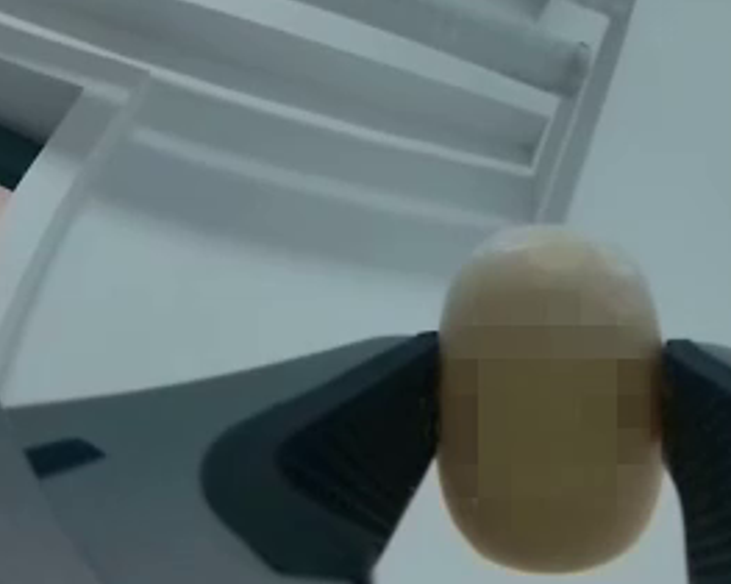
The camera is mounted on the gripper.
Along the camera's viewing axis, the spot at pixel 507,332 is 90 mm out.
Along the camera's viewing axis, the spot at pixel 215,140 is 912 mm out.
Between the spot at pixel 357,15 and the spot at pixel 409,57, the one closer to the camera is the spot at pixel 357,15.
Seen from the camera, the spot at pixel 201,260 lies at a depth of 822 mm.
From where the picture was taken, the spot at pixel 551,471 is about 90 mm away.
